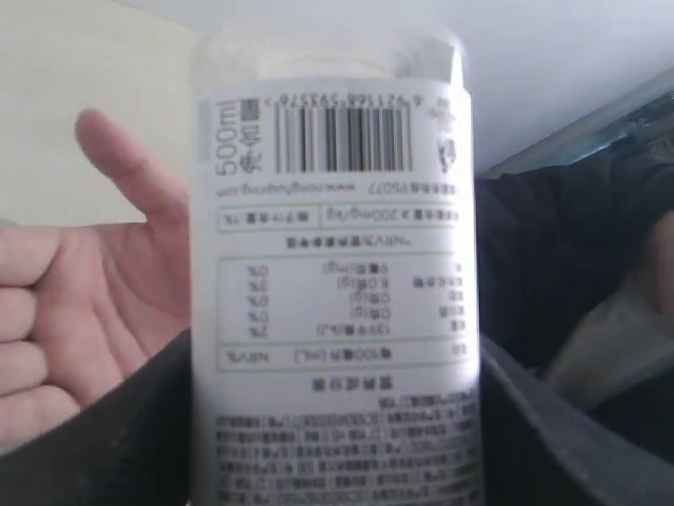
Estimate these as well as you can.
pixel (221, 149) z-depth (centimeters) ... 9.8
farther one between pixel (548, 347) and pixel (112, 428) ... pixel (548, 347)
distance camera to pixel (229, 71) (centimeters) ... 10.1
